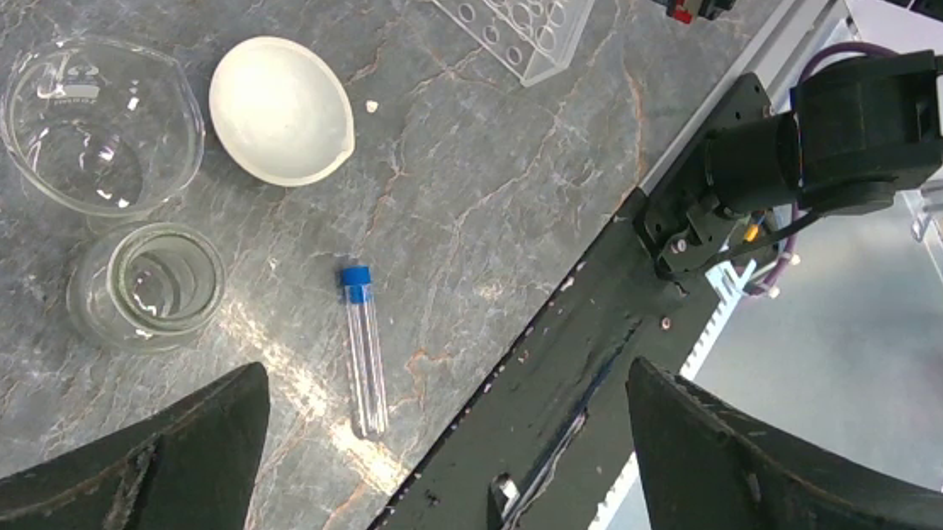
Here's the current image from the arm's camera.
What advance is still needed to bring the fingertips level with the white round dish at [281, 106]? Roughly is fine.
17 cm

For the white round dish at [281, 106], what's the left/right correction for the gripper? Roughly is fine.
left 8 cm

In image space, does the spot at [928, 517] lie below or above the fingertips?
below

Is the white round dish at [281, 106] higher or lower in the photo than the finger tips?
higher

